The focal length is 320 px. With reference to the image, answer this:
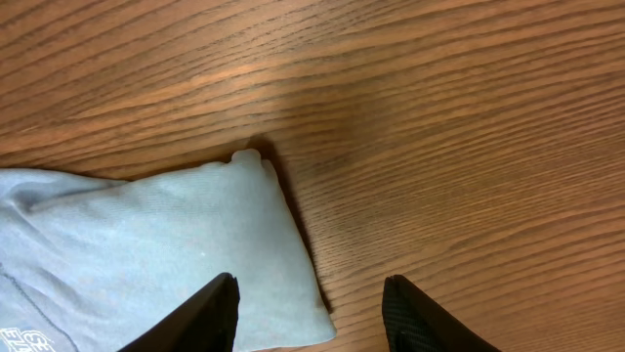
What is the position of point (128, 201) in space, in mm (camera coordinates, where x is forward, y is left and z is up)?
(220, 126, -19)

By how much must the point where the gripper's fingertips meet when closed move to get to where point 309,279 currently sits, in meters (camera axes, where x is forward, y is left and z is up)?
(0.149, 0.000, -0.045)

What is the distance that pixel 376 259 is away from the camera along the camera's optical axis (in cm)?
24.1

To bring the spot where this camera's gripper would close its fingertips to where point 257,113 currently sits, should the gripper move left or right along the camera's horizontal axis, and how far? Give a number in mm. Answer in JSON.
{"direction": "left", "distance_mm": 33}

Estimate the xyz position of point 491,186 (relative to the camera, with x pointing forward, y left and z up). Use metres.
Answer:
(0.225, -0.130, -0.008)

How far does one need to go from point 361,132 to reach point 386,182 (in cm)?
4.0

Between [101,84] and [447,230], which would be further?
[447,230]

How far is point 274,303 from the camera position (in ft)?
0.820

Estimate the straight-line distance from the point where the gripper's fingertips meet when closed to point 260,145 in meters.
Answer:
0.132

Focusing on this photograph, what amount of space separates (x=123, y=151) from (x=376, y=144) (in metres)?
0.168

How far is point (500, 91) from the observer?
0.666 ft

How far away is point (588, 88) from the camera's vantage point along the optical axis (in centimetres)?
20.4

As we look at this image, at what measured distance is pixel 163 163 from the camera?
0.699ft

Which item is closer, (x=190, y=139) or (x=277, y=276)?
(x=190, y=139)

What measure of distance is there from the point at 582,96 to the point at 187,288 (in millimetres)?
310

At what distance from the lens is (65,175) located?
21.3cm

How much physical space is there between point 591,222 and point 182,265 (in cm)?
31.0

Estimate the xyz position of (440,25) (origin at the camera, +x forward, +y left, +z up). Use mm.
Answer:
(189, -79, 89)

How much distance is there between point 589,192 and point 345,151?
182 mm

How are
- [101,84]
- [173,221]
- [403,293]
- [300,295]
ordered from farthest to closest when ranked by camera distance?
1. [300,295]
2. [173,221]
3. [101,84]
4. [403,293]

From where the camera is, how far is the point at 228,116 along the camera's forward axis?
8.03 inches

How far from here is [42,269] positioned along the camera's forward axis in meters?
0.236

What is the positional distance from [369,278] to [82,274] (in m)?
0.220

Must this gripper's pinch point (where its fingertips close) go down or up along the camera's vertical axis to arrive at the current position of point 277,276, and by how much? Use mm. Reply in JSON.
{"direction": "down", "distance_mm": 43}

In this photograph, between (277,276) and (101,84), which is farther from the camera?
(277,276)

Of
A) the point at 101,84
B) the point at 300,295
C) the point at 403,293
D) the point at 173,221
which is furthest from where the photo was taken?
the point at 300,295

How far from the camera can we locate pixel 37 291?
24.3cm
